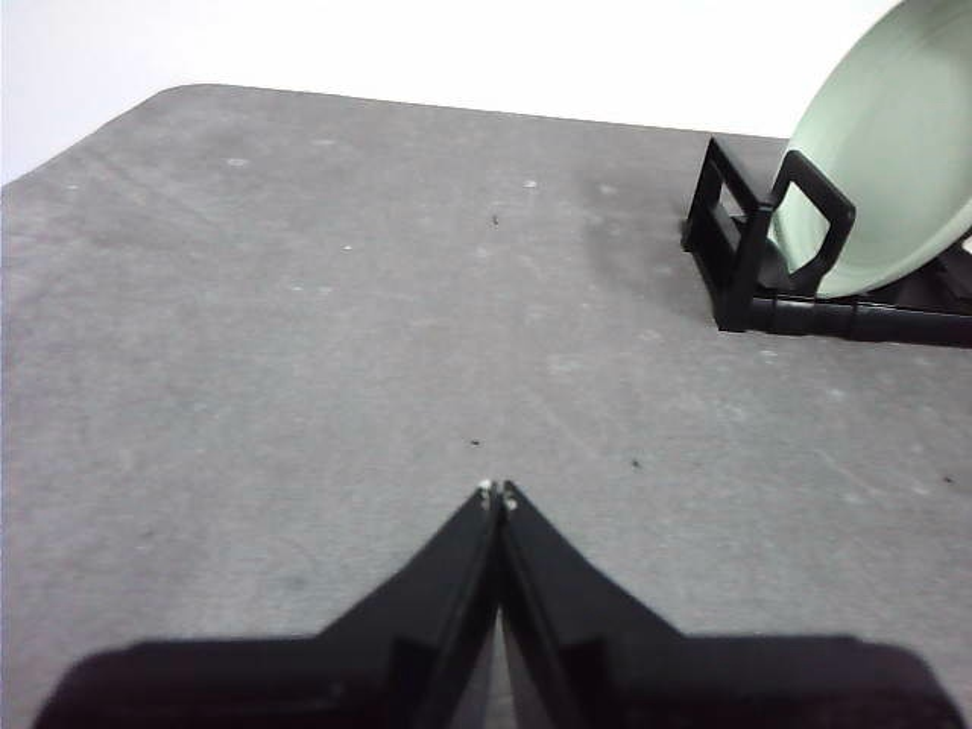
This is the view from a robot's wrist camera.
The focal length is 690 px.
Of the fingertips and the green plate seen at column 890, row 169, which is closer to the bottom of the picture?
the fingertips
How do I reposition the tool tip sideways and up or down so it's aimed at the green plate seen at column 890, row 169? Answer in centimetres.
24.2 cm to the right; 3.6 cm up
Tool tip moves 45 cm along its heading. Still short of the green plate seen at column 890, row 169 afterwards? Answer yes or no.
no
